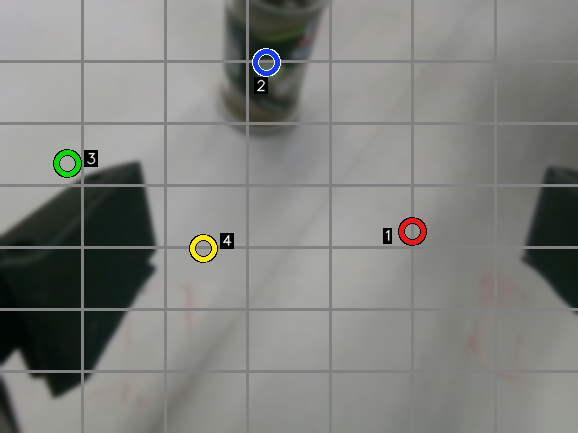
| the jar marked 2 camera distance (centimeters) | 15.4 |
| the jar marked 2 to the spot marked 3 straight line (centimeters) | 9.9 |
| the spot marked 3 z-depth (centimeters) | 17.9 |
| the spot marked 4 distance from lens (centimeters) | 17.2 |
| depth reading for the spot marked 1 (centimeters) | 19.1 |
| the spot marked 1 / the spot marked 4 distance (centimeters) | 10.0 |
